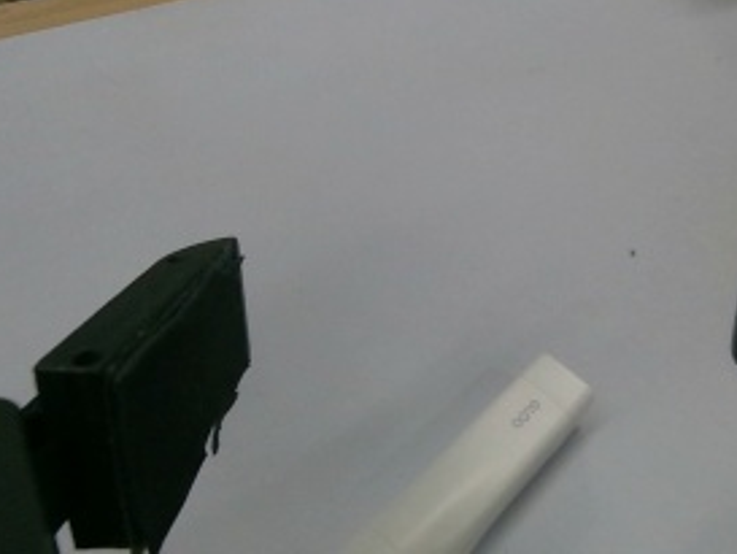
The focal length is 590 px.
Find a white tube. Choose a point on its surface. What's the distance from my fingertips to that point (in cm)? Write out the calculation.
Where the fingertips would meet: pixel (477, 269), depth ≈ 11.4 cm
White tube: pixel (435, 520), depth ≈ 14.7 cm
Forward = object depth − fingertip depth = 14.7 − 11.4 = 3.3 cm
Right of the fingertips ≈ -0.7 cm
Down from the fingertips ≈ 6.5 cm
Total distance = √(forward² + right² + down²) = √(3.3² + (-0.7)² + 6.5²) = 7.3 cm
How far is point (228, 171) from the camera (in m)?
0.26
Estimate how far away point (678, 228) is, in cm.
24.1
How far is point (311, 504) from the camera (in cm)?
16.6
